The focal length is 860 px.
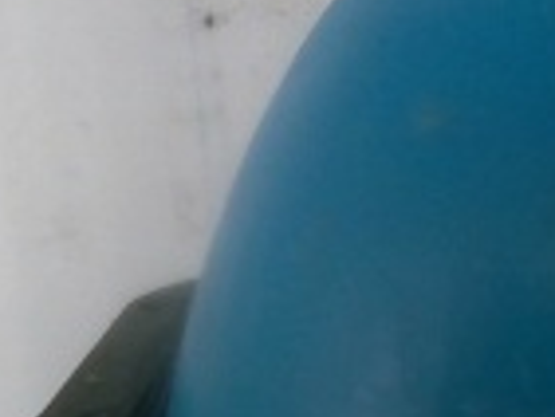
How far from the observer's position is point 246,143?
223 mm

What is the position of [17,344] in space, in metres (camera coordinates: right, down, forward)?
(-0.073, 0.039, 0.251)

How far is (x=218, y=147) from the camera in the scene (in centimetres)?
22.5

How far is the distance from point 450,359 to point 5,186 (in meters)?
0.194

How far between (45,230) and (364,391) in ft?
0.612

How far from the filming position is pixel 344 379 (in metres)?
0.068

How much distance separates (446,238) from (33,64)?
0.181 metres

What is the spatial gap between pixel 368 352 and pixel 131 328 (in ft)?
0.112

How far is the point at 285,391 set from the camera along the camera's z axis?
70 millimetres

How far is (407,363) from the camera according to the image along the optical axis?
0.219ft

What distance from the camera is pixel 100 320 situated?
0.801 feet

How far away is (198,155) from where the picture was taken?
0.226m

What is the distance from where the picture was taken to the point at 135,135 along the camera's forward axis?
0.228 metres

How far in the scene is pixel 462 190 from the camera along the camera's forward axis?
2.74 inches

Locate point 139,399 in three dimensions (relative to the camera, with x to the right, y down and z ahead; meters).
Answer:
(-0.013, 0.018, 0.080)

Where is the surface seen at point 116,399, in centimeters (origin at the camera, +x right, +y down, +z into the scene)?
(-1.5, 1.8, 8.0)
